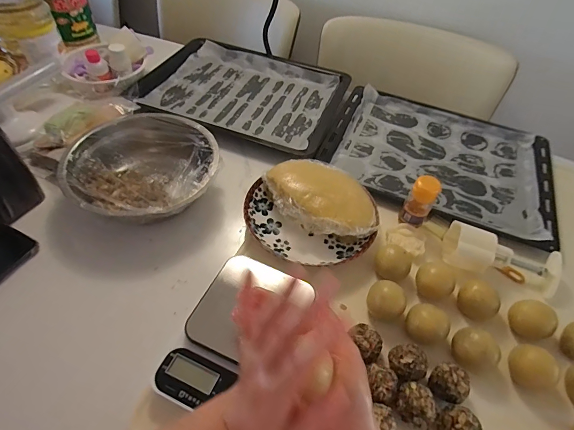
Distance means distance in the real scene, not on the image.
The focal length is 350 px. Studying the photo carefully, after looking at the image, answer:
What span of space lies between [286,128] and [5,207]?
0.450 m

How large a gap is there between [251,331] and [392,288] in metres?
0.219

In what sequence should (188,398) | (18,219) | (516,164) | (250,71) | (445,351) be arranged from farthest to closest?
1. (250,71)
2. (516,164)
3. (18,219)
4. (445,351)
5. (188,398)

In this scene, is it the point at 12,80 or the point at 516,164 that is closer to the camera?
the point at 12,80

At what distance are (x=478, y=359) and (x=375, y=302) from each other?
121mm

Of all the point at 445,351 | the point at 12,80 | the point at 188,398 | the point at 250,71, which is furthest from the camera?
the point at 250,71

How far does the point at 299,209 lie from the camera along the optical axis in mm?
479

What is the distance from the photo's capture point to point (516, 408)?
38.5 cm

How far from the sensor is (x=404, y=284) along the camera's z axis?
468 millimetres

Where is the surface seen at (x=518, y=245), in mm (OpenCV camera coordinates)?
(334, 44, 509)

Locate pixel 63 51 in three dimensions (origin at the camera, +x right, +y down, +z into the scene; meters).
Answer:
(-0.418, -0.307, 0.662)

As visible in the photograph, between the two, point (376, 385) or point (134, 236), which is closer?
point (376, 385)

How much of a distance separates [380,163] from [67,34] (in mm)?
640

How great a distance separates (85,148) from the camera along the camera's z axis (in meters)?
0.515

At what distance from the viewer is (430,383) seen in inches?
14.98

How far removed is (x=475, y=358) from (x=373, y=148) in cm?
38.7

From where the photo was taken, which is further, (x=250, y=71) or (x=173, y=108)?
(x=250, y=71)

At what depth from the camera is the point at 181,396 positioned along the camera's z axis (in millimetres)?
356

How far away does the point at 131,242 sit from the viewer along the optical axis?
1.852 feet

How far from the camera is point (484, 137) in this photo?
694 millimetres

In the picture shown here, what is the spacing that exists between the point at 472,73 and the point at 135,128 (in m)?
0.724

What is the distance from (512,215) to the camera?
1.849ft

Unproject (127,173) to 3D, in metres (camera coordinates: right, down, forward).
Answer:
(-0.244, -0.064, 0.539)
